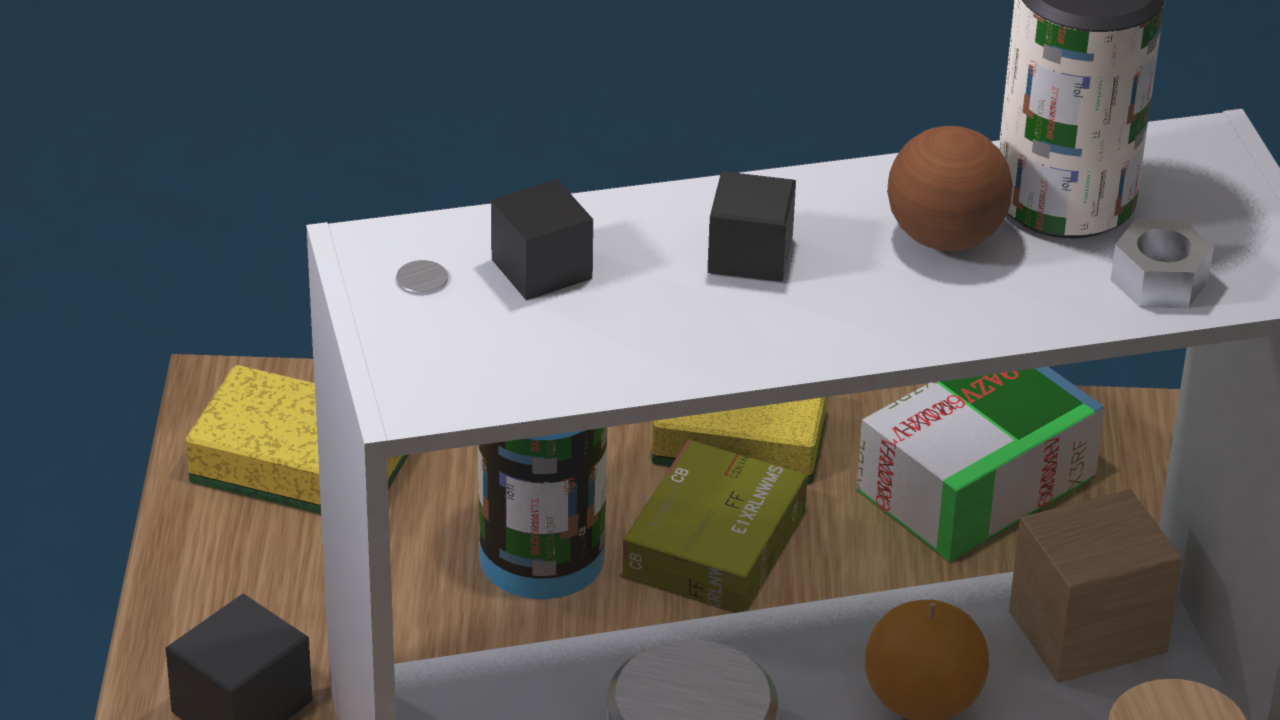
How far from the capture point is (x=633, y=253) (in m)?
1.588

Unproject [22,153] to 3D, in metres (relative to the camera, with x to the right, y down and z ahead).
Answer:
(-0.569, -0.190, 3.211)

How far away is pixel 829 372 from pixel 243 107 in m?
1.823

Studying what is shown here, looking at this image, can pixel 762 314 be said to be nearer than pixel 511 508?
Yes

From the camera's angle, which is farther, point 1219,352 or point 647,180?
point 647,180

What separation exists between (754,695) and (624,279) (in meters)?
0.262

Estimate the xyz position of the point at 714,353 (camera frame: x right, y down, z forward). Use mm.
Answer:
(33, -3, 1534)

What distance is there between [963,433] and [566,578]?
228 millimetres

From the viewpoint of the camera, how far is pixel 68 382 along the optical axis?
9.715ft

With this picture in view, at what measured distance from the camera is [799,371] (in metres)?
1.526

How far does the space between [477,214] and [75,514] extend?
1.298m

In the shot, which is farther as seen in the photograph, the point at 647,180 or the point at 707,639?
the point at 647,180

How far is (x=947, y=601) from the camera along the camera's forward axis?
1.833 m

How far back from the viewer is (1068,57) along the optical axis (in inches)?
60.51

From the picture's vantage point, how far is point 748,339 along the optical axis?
1.542m

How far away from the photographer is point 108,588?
2.767 metres

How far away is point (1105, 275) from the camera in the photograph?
5.193 feet
